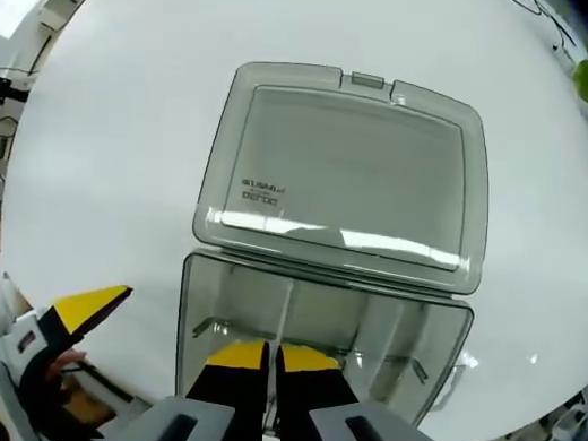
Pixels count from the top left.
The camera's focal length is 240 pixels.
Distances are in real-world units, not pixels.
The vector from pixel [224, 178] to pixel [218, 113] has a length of 0.070 m.
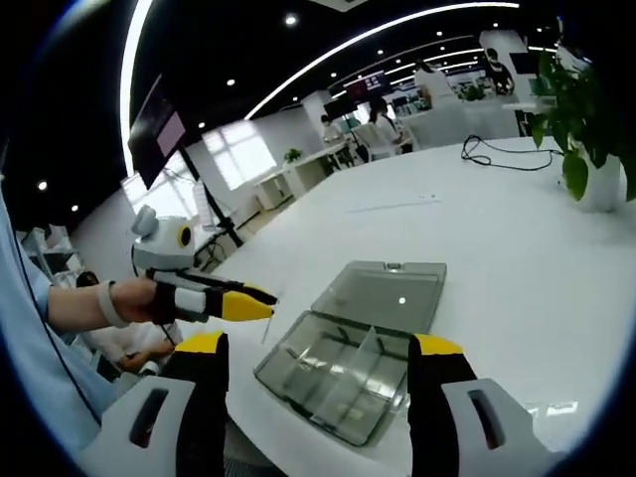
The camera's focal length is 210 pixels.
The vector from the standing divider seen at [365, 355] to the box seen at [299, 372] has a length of 0.101 m.
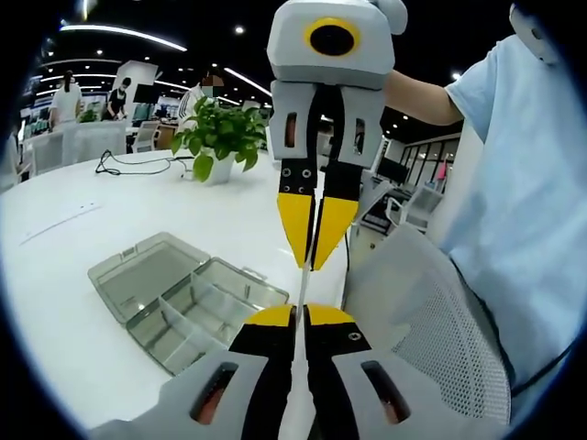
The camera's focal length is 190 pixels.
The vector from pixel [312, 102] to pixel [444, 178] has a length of 3.063 m.
